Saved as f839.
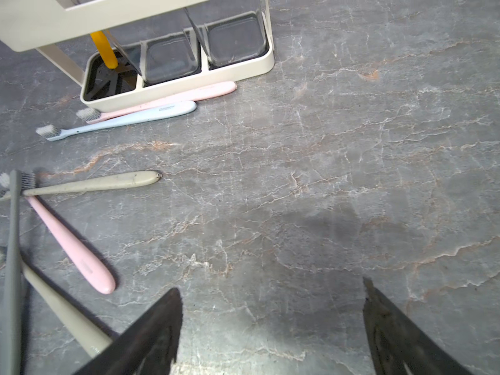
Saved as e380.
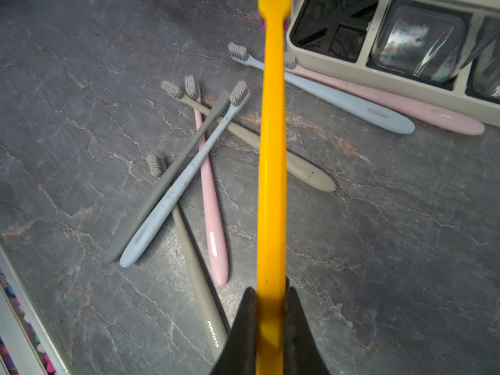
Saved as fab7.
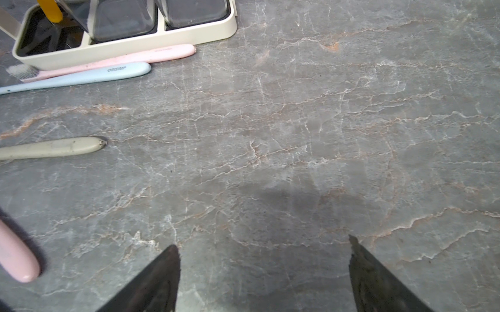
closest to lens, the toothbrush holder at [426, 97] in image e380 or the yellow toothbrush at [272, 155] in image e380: the yellow toothbrush
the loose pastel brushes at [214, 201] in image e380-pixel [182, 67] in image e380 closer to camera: the loose pastel brushes at [214, 201] in image e380
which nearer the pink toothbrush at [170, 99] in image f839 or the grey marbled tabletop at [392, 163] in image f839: the grey marbled tabletop
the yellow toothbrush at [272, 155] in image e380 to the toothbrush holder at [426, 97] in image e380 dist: 0.167 metres
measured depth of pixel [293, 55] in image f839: 0.245 metres
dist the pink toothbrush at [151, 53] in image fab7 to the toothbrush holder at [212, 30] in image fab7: 0.068 metres
